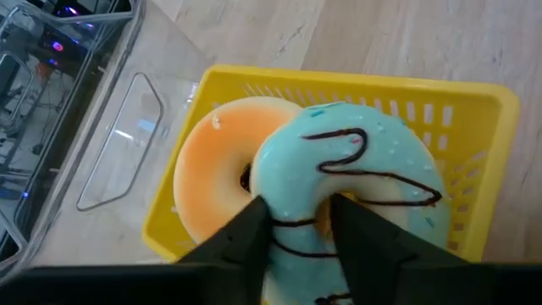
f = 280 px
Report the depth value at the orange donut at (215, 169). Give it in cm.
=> 12.9 cm
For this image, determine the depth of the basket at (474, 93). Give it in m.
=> 0.094 m
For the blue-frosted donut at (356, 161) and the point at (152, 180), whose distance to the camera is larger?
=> the point at (152, 180)
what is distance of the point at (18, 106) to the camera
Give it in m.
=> 0.304 m
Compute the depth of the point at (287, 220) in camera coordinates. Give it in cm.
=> 8.9 cm
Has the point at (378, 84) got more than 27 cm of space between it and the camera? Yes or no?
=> no
